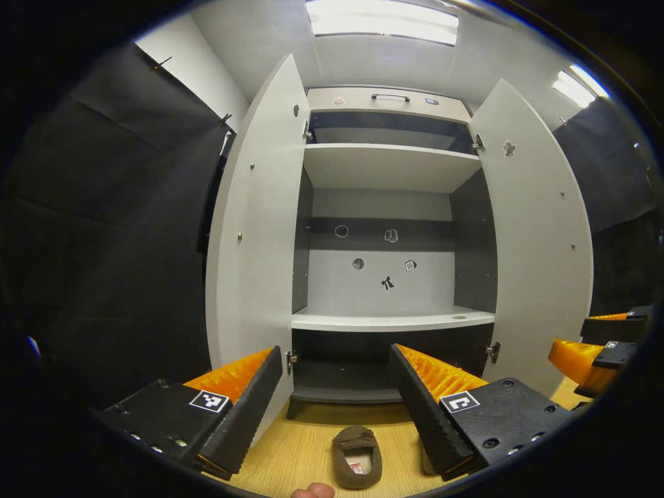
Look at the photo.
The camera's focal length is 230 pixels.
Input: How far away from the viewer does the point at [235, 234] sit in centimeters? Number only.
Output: 21.3
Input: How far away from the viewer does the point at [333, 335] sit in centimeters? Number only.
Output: 67.8
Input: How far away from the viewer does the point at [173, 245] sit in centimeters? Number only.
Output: 71.4
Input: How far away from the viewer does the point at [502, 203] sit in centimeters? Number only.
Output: 38.3
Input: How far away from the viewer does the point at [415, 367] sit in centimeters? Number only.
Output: 10.7
